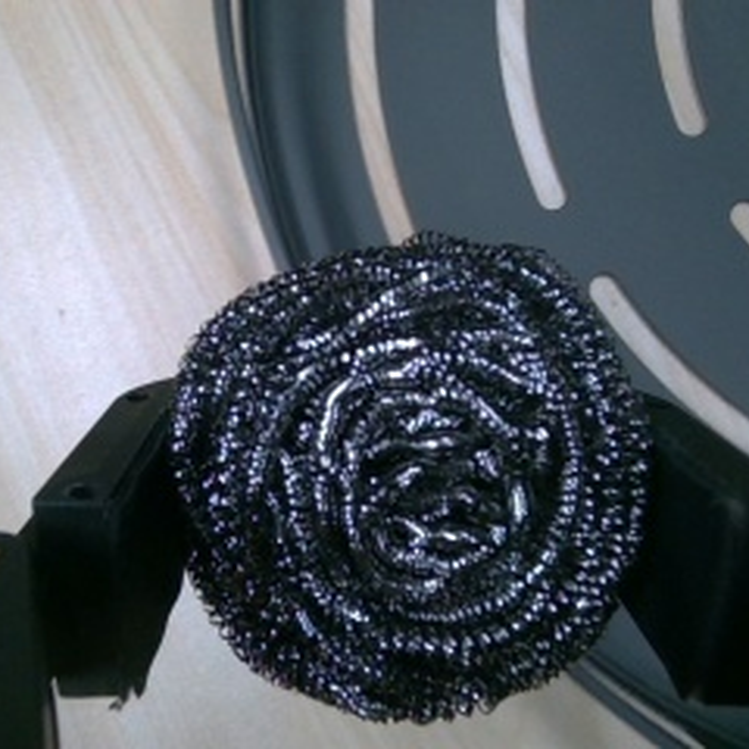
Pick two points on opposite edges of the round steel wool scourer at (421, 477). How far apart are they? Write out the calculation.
Actual size ≈ 4.6 cm
Edges: (191, 514), (647, 442)
Size in pixels = √((647 - 191)² + (514 - 442)²) = 462 px
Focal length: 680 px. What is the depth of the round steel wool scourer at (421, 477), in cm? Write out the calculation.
Distance = focal length · actual size / size in pixels = 680 · 4.6 / 462 = 6.8 cm
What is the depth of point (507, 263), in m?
0.07
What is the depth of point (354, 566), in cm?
6.5
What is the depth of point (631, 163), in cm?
17.6
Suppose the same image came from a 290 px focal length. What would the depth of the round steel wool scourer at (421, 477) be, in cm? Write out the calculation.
Distance = focal length · actual size / size in pixels = 290 · 4.6 / 462 = 2.9 cm
